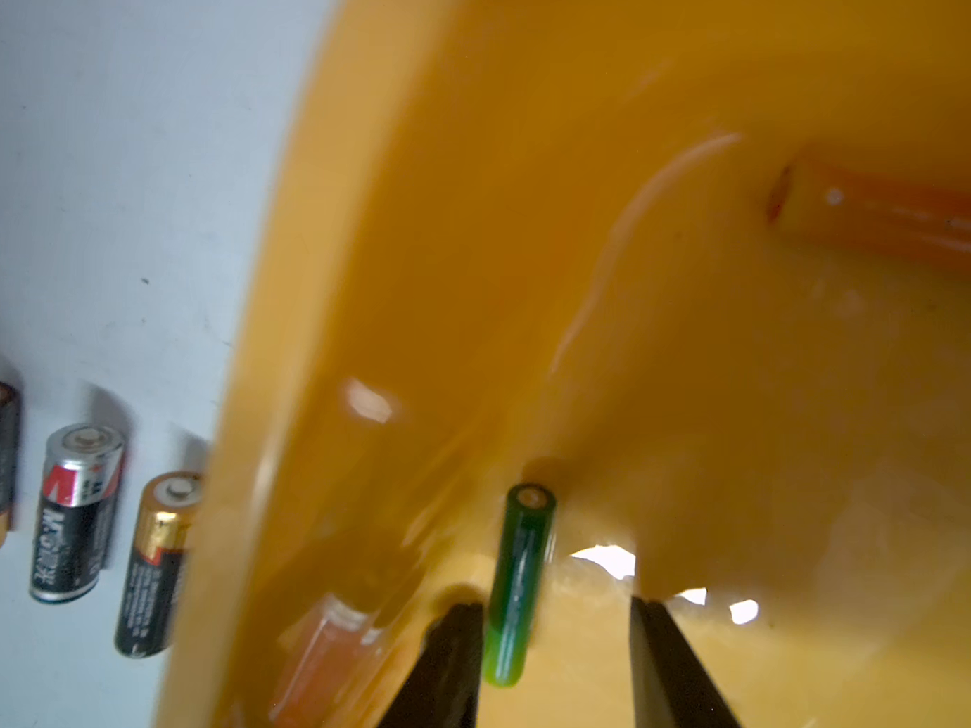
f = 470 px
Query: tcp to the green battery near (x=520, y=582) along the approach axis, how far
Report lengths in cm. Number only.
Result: 0.7
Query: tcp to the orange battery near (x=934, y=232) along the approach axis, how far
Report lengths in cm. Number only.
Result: 1.0
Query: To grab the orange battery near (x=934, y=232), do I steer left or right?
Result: right
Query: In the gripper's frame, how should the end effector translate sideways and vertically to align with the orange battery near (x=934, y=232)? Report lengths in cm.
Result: right: 5.8, up: 7.2
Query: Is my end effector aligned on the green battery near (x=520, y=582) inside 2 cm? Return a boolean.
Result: True
